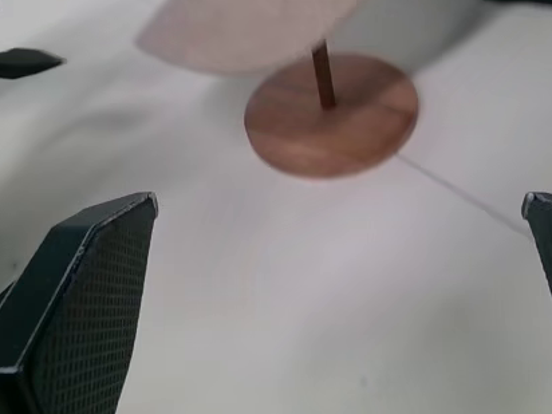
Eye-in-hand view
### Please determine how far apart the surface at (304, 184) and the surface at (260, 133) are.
65 mm

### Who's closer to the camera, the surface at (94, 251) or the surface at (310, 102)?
the surface at (94, 251)

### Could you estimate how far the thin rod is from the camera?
411 mm

